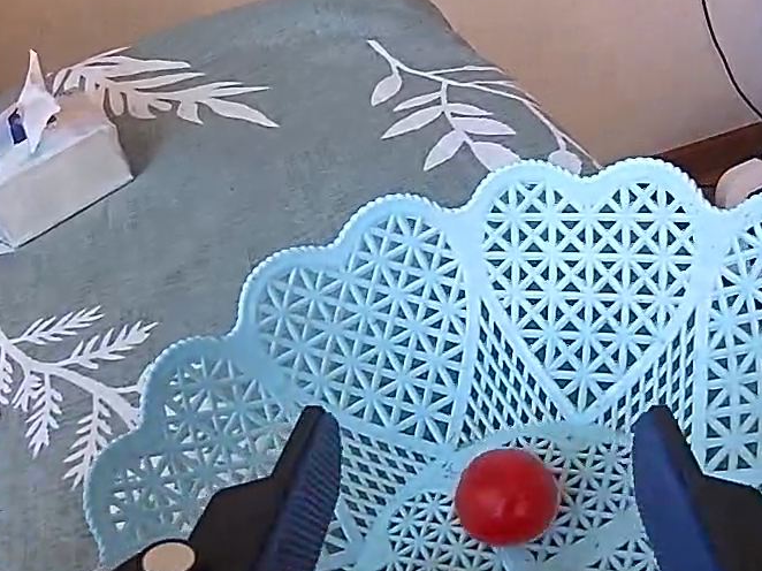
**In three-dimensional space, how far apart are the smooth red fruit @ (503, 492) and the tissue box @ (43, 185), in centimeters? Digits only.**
34.2

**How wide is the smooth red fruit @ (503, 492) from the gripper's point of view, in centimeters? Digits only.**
2.6

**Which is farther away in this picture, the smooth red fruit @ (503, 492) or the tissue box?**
tissue box

